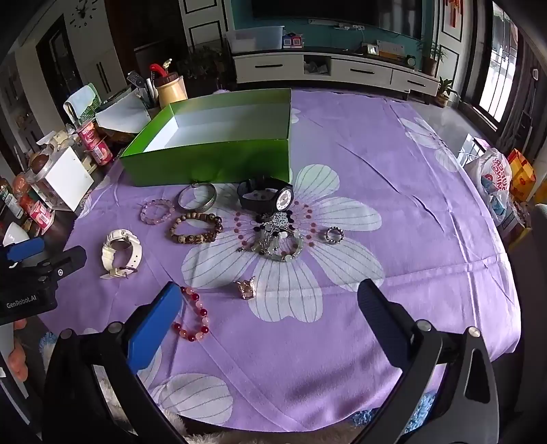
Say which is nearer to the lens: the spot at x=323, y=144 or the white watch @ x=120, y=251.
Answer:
the white watch @ x=120, y=251
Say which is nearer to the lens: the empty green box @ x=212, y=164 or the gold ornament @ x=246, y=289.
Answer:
the gold ornament
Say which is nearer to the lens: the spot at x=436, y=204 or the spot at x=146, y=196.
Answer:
the spot at x=436, y=204
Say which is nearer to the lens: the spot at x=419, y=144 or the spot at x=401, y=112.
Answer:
the spot at x=419, y=144
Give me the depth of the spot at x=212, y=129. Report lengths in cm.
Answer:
~40.9 cm
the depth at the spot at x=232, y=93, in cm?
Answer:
~36.6 cm
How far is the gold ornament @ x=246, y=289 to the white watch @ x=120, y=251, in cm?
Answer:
~20.3 cm
